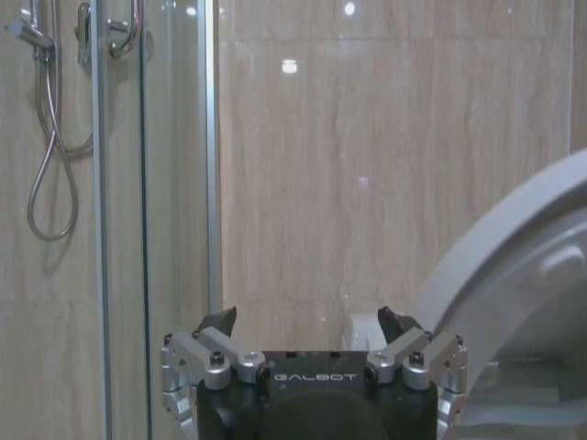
**From where this photo was taken, how far away is the surface at (54, 90)?
a) 89 centimeters
b) 187 centimeters**
a

**Range to the surface at (39, 164)?
a) 91 centimeters
b) 182 centimeters
c) 46 centimeters**
a

**At what distance from the camera does the surface at (173, 283) appear?
a) 32 centimeters
b) 15 centimeters
c) 68 centimeters**
c

**From where this photo was taken, how far away is the surface at (135, 86)?
a) 51 centimeters
b) 112 centimeters**
a

**Please compute the straight-line distance between the surface at (139, 23) and the surface at (28, 172).
a) 36 centimeters
b) 69 centimeters**
b

**What's the distance from my viewpoint to the surface at (545, 23)?
a) 177 centimeters
b) 87 centimeters**
b

